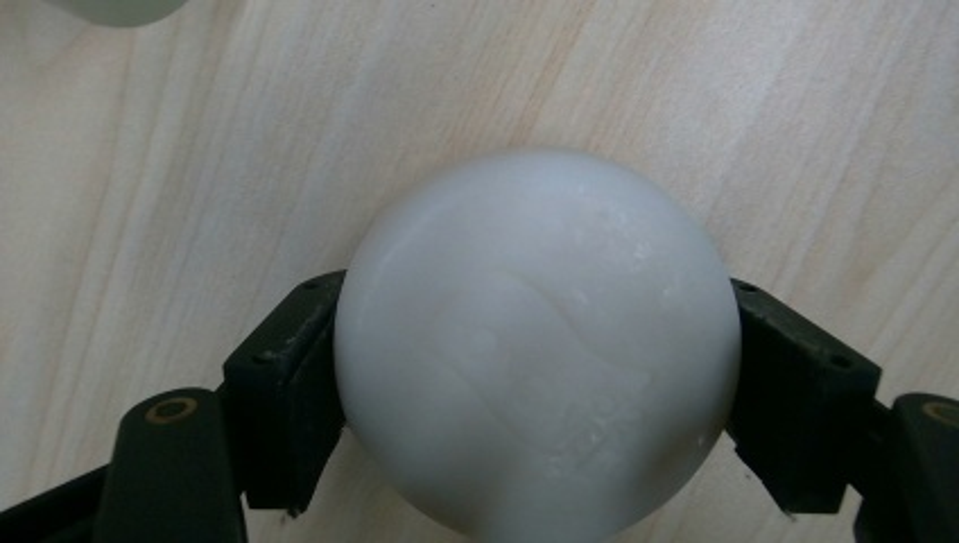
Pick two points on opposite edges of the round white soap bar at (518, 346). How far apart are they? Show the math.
Actual size ≈ 6.3 cm
Opposite edges: (335, 346), (738, 346)
Apparent size = 738 - 335 = 403 px
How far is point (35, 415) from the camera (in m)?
0.113
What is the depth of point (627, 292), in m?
0.070
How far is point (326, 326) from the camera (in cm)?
7.9
